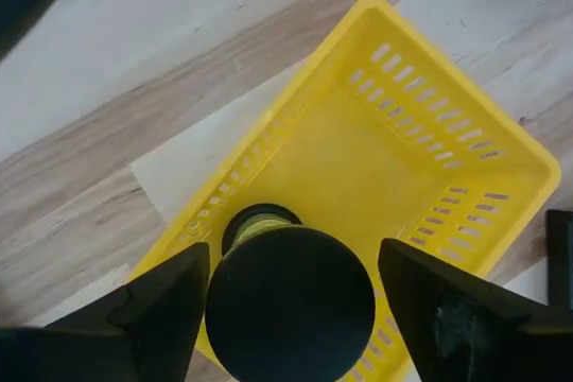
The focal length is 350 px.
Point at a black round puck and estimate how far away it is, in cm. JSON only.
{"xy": [290, 302], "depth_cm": 9.1}
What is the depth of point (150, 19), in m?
0.183
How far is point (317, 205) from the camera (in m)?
0.193
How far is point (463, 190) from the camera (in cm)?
18.2
